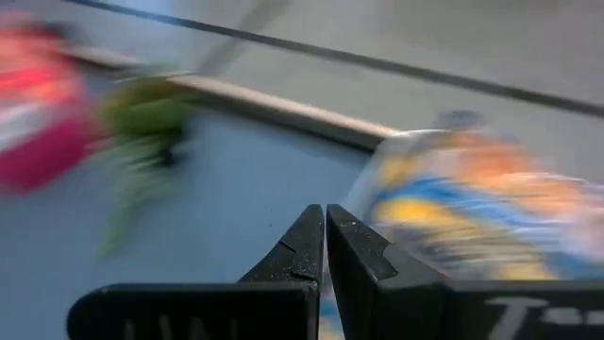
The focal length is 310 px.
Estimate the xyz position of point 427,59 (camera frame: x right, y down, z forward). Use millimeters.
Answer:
(580, -495, 1393)

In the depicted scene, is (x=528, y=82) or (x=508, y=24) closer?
(x=528, y=82)

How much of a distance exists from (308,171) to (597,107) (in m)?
1.401

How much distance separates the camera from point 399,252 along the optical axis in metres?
0.070

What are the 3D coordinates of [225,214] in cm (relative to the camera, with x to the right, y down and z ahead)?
(-7.6, 4.8, 31.6)

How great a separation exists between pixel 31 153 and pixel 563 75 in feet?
5.600

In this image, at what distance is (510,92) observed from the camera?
1.240 m

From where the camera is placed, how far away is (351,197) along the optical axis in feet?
1.006

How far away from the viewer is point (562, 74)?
1261mm

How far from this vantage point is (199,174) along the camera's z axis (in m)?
0.346

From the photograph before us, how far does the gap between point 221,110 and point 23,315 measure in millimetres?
286

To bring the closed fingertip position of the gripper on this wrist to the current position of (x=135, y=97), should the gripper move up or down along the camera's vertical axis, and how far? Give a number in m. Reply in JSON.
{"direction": "up", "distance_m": 0.082}

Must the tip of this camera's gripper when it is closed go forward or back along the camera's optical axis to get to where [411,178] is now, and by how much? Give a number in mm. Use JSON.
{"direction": "forward", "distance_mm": 114}

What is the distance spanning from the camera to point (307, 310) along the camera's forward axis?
36mm

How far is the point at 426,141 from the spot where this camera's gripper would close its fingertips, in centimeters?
16.1

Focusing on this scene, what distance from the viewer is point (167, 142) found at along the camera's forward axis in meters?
0.341

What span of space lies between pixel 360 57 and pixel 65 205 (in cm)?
134.7

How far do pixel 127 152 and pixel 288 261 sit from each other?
0.958 ft

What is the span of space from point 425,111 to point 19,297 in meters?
1.239

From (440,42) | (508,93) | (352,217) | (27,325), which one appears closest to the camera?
(352,217)

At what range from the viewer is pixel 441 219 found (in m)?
0.205

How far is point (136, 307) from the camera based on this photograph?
35 millimetres

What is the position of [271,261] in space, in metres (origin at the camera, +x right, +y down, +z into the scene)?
(-0.006, 0.020, 0.067)

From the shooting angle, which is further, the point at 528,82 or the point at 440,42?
the point at 440,42

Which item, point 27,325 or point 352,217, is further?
point 27,325

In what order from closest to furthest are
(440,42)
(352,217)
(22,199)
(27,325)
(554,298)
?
1. (554,298)
2. (352,217)
3. (27,325)
4. (22,199)
5. (440,42)

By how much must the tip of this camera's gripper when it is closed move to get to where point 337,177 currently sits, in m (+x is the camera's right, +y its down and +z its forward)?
(0.029, -0.009, 0.211)
